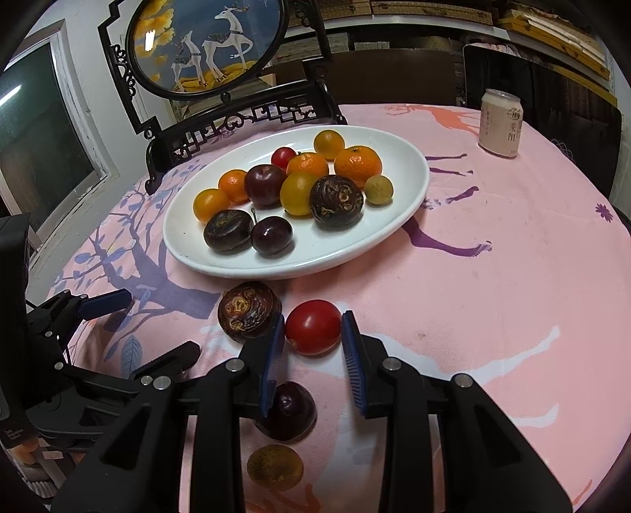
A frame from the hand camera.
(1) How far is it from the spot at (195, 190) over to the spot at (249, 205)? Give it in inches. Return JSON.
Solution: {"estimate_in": 3.1}
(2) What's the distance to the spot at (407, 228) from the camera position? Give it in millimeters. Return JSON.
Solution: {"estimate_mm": 182}
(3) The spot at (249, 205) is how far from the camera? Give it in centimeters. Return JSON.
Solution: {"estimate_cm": 23.8}
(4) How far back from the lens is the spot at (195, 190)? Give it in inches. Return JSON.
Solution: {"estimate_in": 10.0}
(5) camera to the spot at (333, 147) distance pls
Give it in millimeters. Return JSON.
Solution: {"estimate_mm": 256}
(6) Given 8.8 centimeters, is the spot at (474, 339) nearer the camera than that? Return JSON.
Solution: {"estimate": false}
